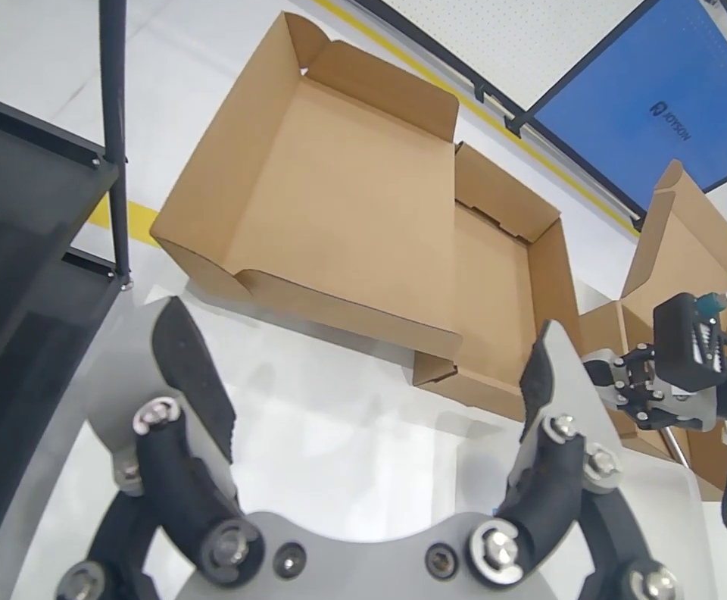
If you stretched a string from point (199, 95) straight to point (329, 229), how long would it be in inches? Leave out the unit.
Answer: 45.5
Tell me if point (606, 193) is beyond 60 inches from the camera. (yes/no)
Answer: Yes.
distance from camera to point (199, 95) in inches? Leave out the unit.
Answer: 46.3
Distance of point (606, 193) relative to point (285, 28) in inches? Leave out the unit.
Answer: 118.9
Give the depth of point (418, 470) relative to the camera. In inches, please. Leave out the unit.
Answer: 13.1
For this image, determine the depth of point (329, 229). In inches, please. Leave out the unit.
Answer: 13.2
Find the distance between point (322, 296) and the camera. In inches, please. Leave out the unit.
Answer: 10.1
